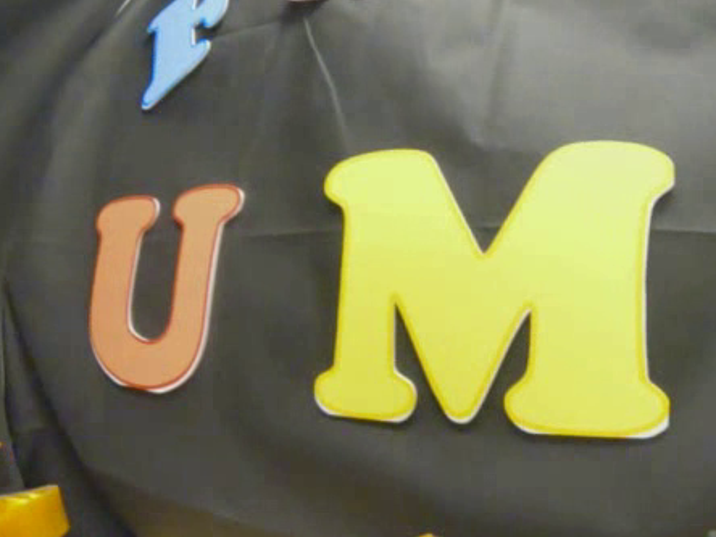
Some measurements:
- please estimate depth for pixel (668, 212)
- around 0.373 metres
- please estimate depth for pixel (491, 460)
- around 0.411 metres
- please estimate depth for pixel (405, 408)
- around 0.454 metres
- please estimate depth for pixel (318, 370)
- around 0.503 metres
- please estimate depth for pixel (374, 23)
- around 0.560 metres
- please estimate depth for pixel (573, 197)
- around 0.413 metres
